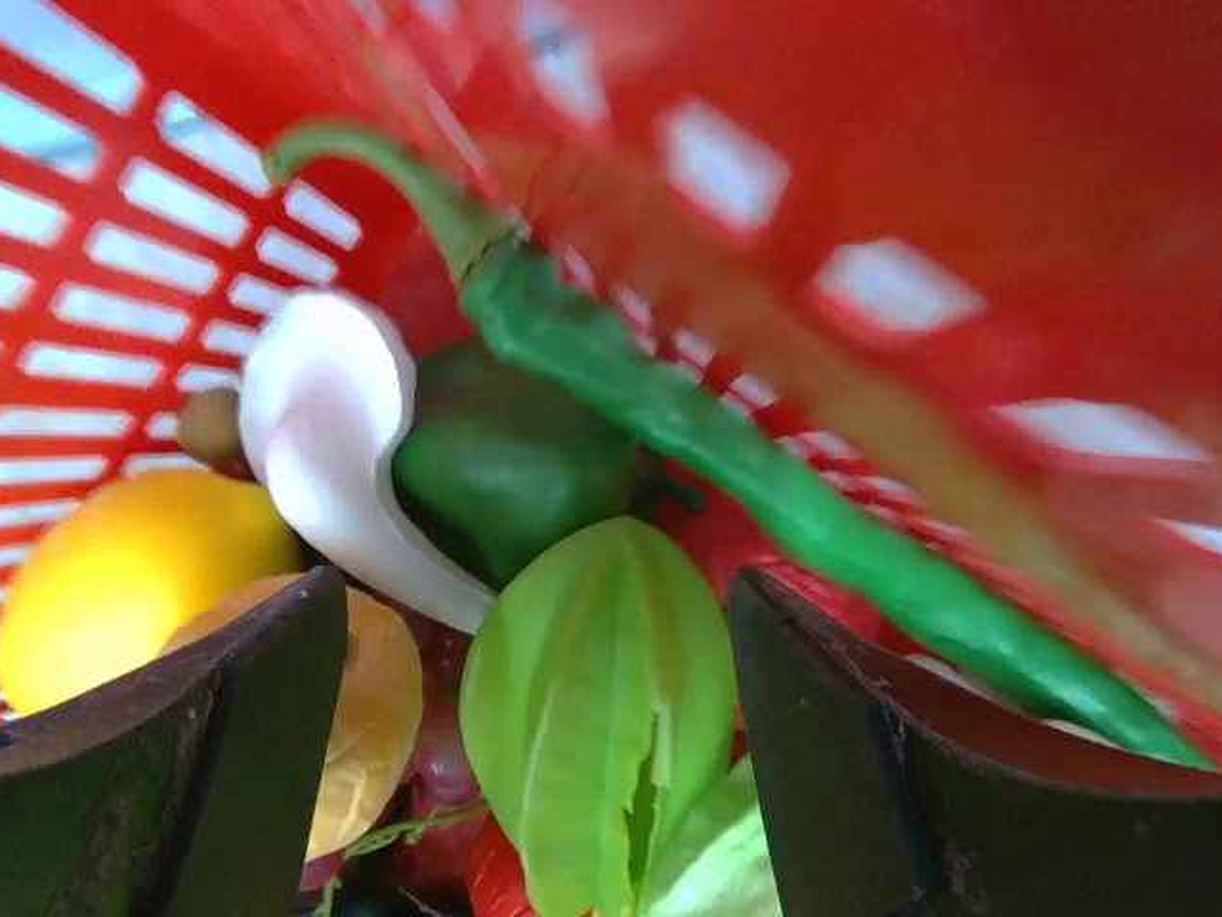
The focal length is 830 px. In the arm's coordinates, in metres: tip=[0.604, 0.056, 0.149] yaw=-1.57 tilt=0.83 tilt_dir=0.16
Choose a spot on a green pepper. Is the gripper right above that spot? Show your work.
Green pepper: pixel (550, 329)
Going straight down, the gripper lands at: (560, 555)
Offset right in the image ≈ -0.001 m
Offset up in the image ≈ 0.046 m
Image right, in the arm's axes = (cos(yaw), sin(yaw)) = (cos(-1.57), sin(-1.57)) = (0.001, -1.000)
Image up, in the arm's axes = (-sin(yaw), cos(yaw)) = (1.000, 0.001)
Move = offset right × image right + offset up × image up = -0.001 × (0.001, -1.000) + 0.046 × (1.000, 0.001) = (0.046, 0.001) m
New position = tip + move = (0.604, 0.056) + (0.046, 0.001) = (0.650, 0.057) m
Distance to move = √(0.046² + 0.001²) = 0.046 m
Lined up (within 0.02 m)? 0.046 ≥ 0.02, so no
